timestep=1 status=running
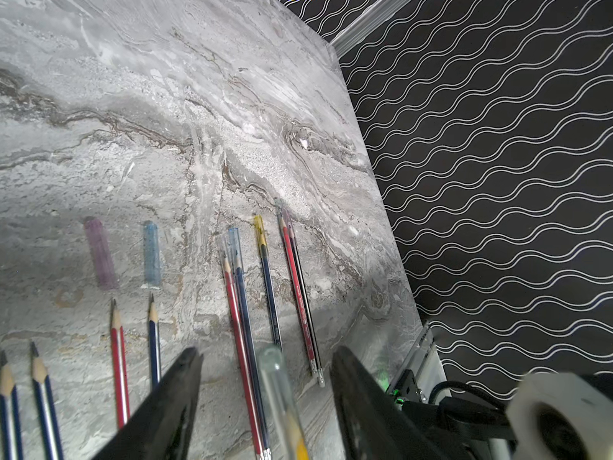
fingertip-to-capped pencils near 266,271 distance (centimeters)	18.9
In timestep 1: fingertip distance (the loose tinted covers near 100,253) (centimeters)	14.5
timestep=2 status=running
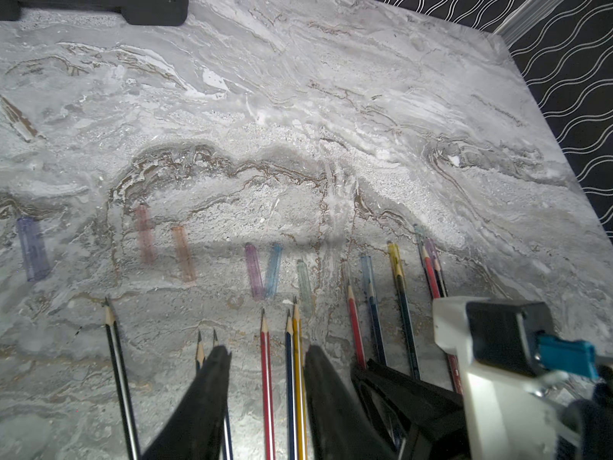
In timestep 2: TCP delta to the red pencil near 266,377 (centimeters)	0.1 to the left, 11.3 down, 6.8 forward
